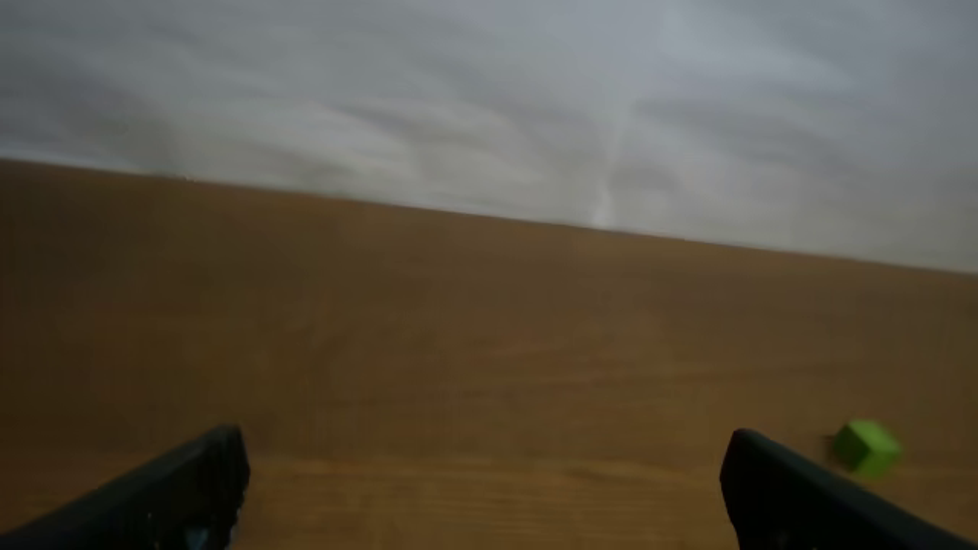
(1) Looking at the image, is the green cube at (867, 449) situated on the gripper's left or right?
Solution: right
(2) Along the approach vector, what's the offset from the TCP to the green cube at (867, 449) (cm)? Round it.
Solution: 20
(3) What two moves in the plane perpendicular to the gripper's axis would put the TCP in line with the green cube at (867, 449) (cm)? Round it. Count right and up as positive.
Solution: 26, -19
